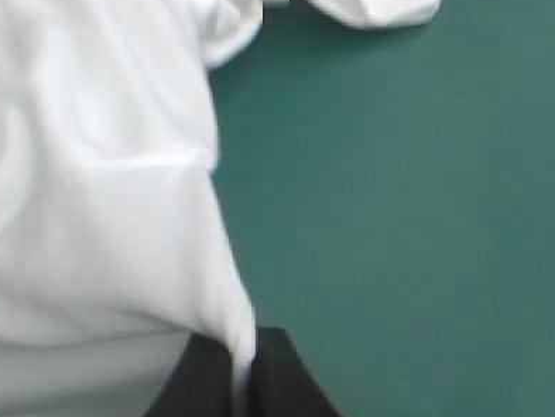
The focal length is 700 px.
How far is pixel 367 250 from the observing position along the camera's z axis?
290mm

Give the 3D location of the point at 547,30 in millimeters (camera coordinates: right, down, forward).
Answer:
(124, -82, 332)

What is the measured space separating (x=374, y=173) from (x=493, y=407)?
10.3 cm

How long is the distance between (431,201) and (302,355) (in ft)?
0.280

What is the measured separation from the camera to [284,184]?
29.6 centimetres

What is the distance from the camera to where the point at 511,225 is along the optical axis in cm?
30.0

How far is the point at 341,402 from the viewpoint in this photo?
27.0 centimetres

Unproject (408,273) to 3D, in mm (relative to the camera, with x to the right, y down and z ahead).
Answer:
(53, 26, 289)

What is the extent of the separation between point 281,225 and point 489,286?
0.285ft

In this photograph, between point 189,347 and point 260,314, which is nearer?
point 189,347

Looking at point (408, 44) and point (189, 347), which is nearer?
point (189, 347)

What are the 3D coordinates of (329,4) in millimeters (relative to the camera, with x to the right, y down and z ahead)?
(23, -90, 309)

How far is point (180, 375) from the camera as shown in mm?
99

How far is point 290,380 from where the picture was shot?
98mm

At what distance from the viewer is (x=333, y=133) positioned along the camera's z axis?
0.306m

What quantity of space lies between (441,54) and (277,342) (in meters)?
0.242

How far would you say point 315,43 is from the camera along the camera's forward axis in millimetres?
320

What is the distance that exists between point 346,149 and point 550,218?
8.9 centimetres

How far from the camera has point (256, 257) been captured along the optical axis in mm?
285

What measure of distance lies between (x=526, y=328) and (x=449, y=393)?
0.136 feet
